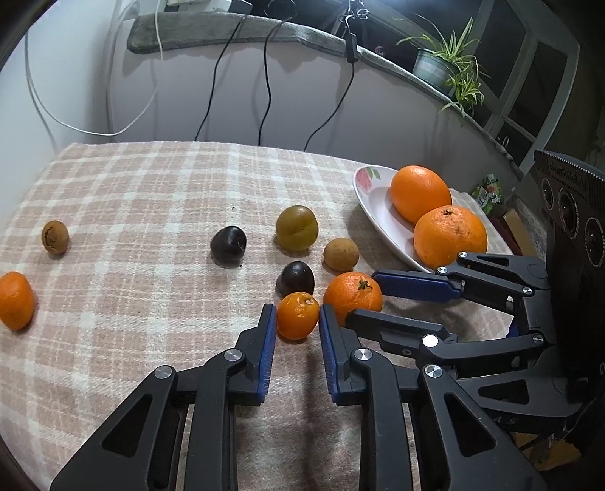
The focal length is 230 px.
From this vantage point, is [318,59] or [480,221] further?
[318,59]

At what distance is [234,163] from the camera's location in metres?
0.231

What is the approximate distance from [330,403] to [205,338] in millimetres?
79

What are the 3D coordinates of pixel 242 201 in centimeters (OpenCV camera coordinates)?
(-4.9, -4.4, 19.7)

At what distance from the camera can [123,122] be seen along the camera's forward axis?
0.316 meters

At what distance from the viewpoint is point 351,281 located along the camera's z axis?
0.446ft

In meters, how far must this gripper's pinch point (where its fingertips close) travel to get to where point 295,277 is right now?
0.021

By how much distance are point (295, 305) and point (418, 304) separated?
12.0 centimetres

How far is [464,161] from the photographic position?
0.611 m

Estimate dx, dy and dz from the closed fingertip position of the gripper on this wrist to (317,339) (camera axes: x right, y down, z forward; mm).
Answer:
(12, 19, 3)

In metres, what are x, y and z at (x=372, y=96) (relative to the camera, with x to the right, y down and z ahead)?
(0.164, -0.344, 0.412)

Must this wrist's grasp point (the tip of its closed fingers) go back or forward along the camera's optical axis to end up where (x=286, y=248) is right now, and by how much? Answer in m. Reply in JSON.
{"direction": "forward", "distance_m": 0.039}

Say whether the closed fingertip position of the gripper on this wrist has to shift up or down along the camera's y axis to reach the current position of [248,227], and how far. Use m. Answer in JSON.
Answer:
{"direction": "up", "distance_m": 0.054}

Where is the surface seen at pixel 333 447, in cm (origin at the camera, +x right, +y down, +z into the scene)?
(1.9, 10.5, 9.0)

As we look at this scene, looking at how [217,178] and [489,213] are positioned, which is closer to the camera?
[217,178]

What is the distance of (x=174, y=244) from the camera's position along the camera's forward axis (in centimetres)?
14.9

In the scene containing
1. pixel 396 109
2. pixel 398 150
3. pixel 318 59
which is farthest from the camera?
pixel 398 150

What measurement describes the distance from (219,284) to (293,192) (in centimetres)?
12.7

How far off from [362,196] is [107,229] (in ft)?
0.729

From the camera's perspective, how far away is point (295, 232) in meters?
0.164

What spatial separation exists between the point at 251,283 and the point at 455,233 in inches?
6.39

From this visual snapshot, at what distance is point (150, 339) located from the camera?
0.103 m

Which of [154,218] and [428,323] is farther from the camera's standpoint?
[154,218]

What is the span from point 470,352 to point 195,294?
0.493ft

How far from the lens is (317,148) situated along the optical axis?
1.651 ft

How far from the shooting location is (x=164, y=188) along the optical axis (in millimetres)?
181

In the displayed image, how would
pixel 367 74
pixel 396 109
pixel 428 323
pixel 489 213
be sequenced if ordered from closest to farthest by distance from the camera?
pixel 428 323 → pixel 367 74 → pixel 396 109 → pixel 489 213
